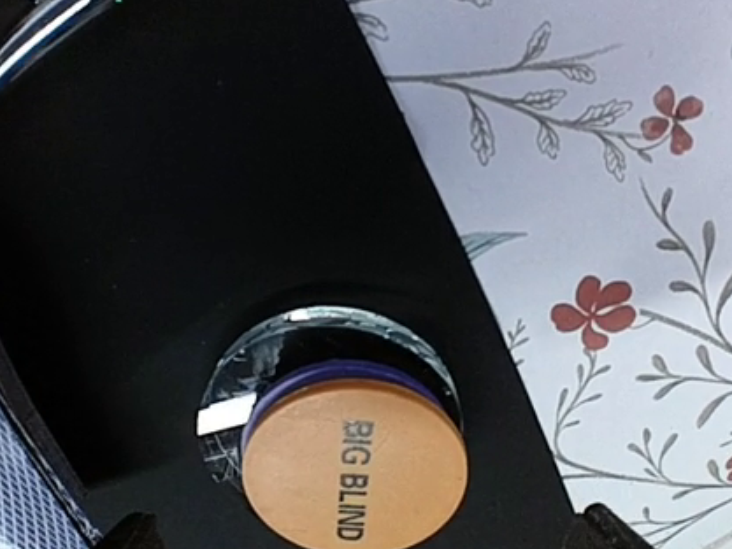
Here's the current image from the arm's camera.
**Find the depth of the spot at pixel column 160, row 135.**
114 mm

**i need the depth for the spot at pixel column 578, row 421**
139 mm

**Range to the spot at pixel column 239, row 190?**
119 mm

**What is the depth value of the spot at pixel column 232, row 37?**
108 mm

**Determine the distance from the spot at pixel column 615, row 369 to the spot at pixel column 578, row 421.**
16 mm

